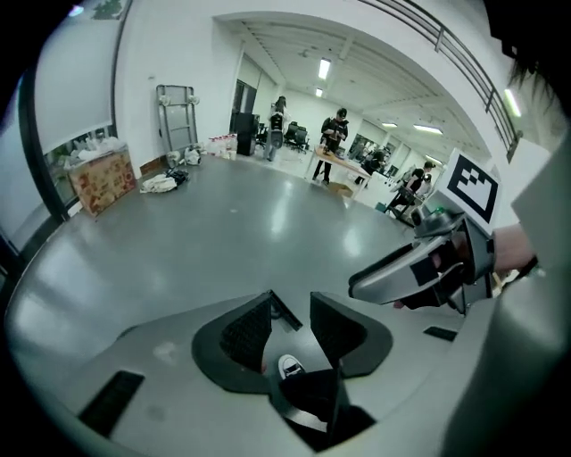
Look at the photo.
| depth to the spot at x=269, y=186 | 167.2 cm. |
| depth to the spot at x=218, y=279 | 68.8 cm. |
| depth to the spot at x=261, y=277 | 78.2 cm. |
